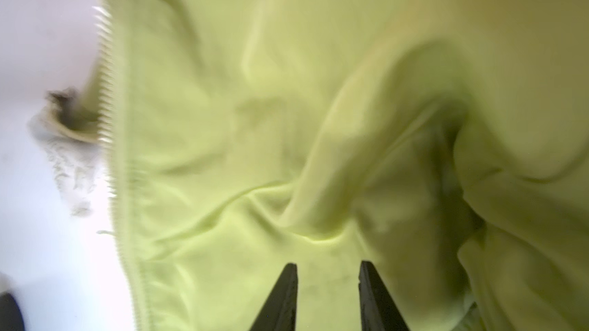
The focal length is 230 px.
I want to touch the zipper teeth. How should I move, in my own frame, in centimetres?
Left by 11.7 cm, up by 4.6 cm, forward by 5.7 cm
